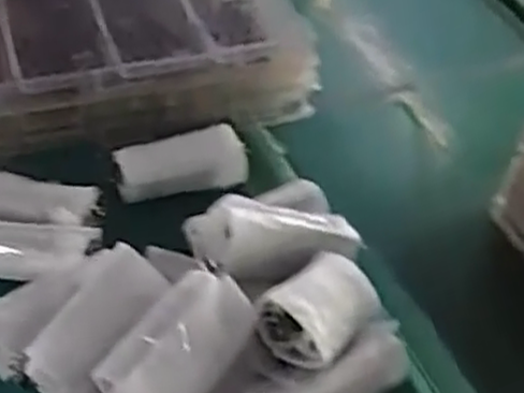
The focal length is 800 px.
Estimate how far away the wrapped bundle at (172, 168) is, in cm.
73.7
